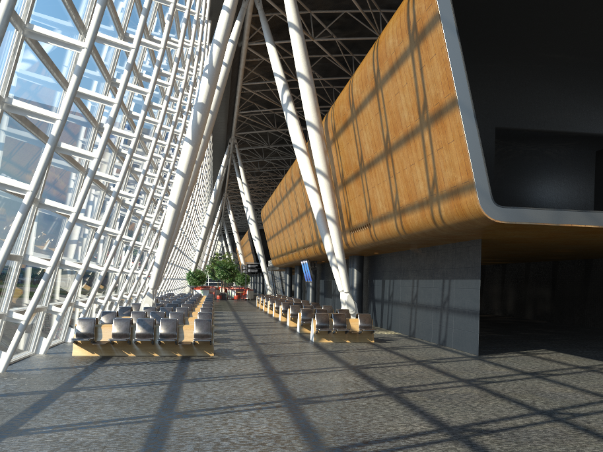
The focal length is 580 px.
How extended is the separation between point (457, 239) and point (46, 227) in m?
9.94

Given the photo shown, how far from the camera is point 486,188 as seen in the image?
37.1 feet

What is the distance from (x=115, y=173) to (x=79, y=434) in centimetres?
1215

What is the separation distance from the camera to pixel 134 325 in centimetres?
1383

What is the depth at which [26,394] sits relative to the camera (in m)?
8.80

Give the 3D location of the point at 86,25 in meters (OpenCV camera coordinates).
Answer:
(-4.08, -3.79, 11.66)

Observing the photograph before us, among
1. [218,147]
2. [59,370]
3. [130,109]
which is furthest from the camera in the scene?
[218,147]

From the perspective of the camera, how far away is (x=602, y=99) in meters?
18.4

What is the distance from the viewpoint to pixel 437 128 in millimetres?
12406

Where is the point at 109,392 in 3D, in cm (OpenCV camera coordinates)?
(-305, 264, 902)

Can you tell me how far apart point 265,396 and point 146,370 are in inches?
136

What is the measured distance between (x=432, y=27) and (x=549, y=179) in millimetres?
10681

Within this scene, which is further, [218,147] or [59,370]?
[218,147]

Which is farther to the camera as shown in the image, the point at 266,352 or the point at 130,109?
the point at 130,109

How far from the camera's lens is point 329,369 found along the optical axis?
11967 mm

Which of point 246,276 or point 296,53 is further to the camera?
point 246,276

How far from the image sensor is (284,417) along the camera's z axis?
7583 millimetres

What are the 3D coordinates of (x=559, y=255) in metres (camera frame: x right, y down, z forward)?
(9.71, 1.10, 21.83)

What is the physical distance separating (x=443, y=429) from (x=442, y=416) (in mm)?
758

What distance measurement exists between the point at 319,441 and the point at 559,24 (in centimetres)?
1305

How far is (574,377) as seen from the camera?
11520 mm

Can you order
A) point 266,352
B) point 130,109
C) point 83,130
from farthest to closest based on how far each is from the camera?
point 130,109 → point 266,352 → point 83,130

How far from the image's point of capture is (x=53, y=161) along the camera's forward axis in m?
11.7
